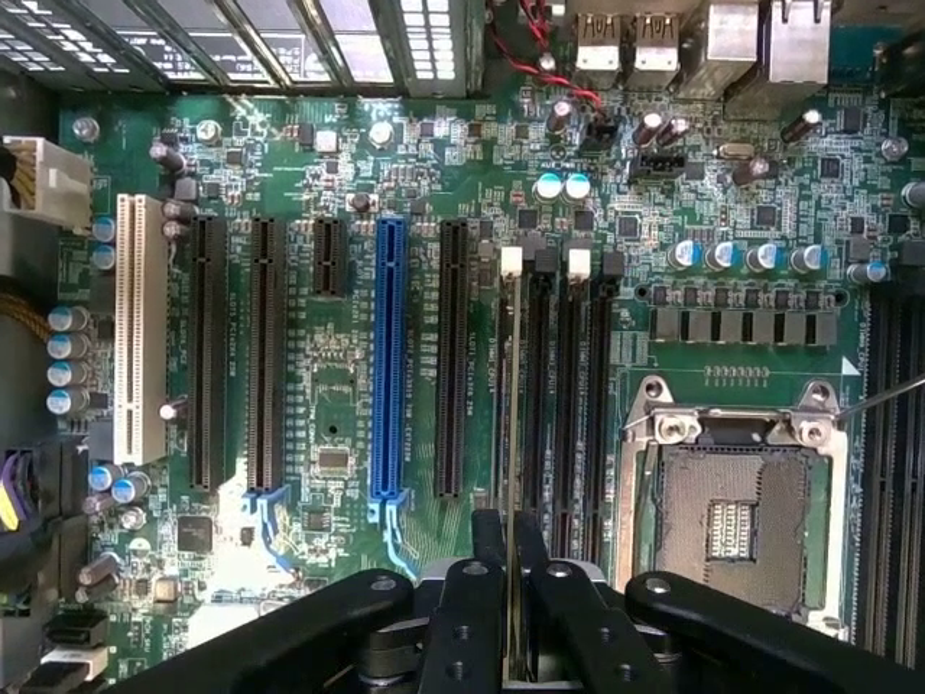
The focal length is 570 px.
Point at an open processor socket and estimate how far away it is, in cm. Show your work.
Position in the image: (730, 508)
Opposite edges: (619, 504), (844, 509)
Size in pixels = √((844 - 619)² + (509 - 504)²) = 225 px
Physical size ≈ 7.6 cm
Distance = focal length × physical size / size in pixels = 570 × 7.6 / 225 = 19.3 cm
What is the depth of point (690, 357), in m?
0.190
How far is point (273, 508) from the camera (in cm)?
18.5
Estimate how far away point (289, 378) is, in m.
0.194
